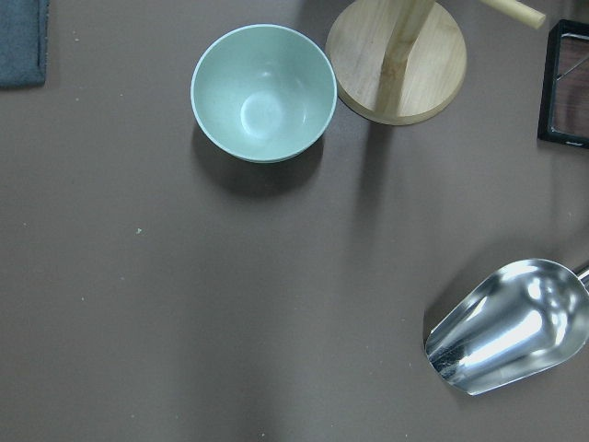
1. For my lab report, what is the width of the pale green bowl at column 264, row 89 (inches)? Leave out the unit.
5.2
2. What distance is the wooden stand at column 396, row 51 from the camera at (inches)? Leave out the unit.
16.6
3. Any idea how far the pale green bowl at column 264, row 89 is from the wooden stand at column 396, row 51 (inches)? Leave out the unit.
5.4
